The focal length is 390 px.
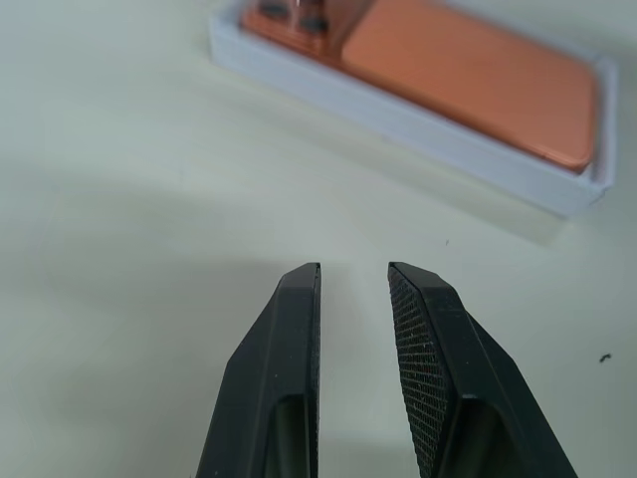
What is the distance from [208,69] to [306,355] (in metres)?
0.140

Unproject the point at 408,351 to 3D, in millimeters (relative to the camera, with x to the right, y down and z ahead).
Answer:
(18, 23, 80)

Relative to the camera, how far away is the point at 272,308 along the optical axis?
7.4 centimetres

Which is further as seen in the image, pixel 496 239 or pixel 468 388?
pixel 496 239

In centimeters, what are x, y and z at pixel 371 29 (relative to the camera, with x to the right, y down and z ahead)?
(2.1, -8.6, 15.8)

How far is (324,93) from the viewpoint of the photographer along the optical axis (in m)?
0.154

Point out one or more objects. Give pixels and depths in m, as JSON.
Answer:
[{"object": "white box", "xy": [418, 128], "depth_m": 0.151}]

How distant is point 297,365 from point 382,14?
0.156 metres

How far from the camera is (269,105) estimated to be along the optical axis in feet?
0.520

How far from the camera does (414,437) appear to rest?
0.247 feet

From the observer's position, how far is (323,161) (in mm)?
150

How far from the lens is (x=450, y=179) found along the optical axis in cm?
15.8

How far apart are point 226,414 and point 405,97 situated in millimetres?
129

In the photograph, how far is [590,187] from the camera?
14.6 centimetres

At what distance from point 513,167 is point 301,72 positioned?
3.52 inches

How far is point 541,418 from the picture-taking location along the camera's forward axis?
57 mm

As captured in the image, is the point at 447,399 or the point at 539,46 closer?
the point at 447,399
